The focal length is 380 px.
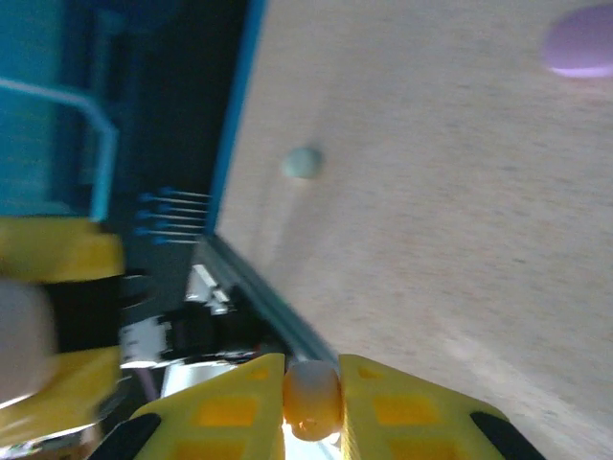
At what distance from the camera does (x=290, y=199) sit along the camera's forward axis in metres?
0.56

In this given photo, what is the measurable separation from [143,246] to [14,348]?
73.0 centimetres

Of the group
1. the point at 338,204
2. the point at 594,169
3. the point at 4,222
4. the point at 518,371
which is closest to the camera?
the point at 4,222

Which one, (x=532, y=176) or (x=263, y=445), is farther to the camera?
(x=532, y=176)

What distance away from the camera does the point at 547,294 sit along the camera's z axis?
0.898 ft

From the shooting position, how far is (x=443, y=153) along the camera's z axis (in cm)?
35.2

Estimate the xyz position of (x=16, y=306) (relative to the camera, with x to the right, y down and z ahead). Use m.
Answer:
(-0.088, 0.022, 0.112)

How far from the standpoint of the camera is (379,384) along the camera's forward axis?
73 millimetres

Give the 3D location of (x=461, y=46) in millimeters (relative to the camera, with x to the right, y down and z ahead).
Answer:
(142, -173, 343)

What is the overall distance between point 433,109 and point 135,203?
2.002ft

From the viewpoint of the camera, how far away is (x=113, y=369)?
154mm

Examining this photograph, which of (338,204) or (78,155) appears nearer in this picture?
(338,204)

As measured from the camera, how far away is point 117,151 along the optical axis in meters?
0.70

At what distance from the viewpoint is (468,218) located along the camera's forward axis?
327 millimetres

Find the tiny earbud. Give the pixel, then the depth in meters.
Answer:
(311,395), 0.082 meters

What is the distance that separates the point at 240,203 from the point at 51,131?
1.120ft

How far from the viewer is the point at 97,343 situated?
15.2 cm

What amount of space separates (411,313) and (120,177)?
608mm
